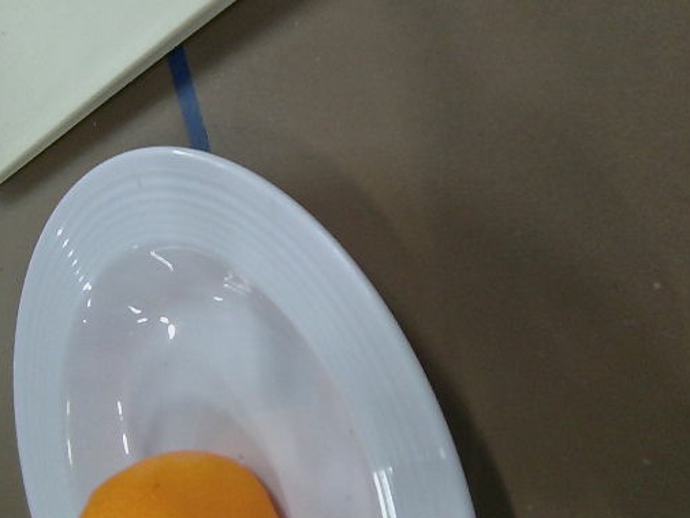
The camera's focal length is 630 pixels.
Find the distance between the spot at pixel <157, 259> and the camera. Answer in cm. approximately 21.1 centimetres
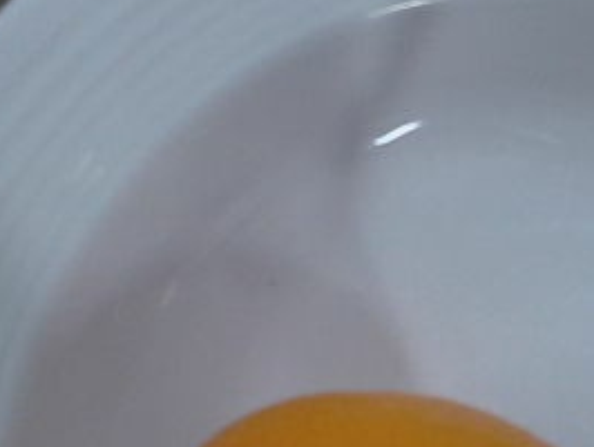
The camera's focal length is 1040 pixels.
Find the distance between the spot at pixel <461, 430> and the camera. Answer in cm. approximately 14.9 centimetres
